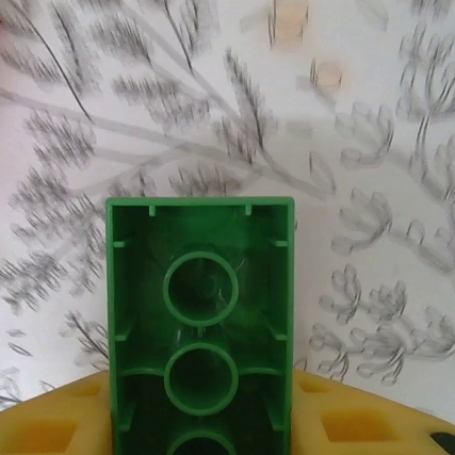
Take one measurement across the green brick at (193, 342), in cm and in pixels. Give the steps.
Actual size ≈ 3.1 cm
Endpoints: (109, 342), (292, 342)
Size in pixels = 292 - 109 = 183 px
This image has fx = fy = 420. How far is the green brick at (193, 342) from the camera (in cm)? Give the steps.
Depth = focal length · actual size / size in pixels = 420 · 3.1 / 183 = 7.1 cm
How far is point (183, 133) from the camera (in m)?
0.111
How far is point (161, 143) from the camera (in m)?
0.111
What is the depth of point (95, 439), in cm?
6.6
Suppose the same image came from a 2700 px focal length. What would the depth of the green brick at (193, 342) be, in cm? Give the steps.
Depth = focal length · actual size / size in pixels = 2700 · 3.1 / 183 = 45.7 cm
